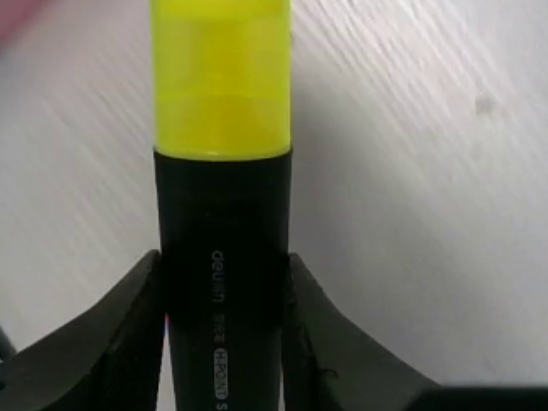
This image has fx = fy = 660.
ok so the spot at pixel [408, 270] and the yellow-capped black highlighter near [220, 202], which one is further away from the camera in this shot The spot at pixel [408, 270].
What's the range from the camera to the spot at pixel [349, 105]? Approx. 228 mm.
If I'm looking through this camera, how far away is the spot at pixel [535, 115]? Approx. 220 mm.
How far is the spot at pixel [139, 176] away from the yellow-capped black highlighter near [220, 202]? Approx. 126 mm.
